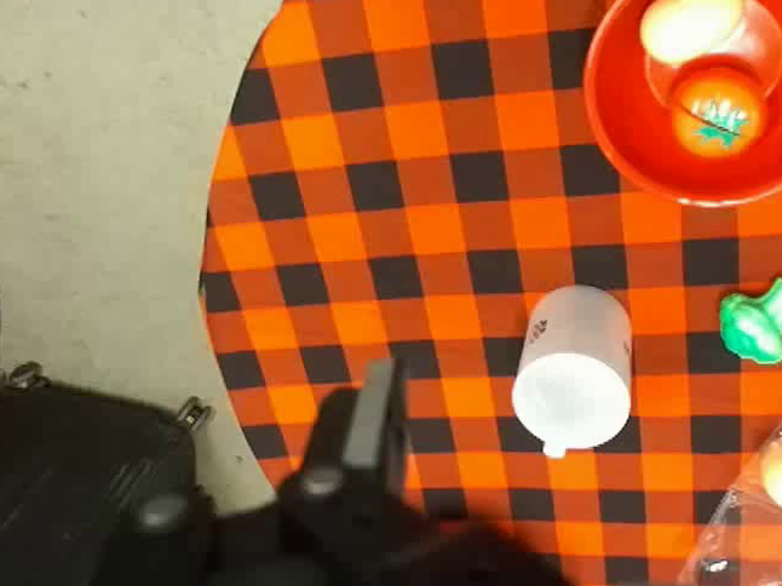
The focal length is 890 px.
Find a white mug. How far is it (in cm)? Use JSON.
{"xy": [573, 368], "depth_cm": 61.6}
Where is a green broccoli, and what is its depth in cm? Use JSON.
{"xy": [758, 320], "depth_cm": 65.2}
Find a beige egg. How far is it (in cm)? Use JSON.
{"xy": [693, 21], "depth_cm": 54.1}
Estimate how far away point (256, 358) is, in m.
0.80
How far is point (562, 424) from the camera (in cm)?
63.5
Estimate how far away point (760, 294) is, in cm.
66.9
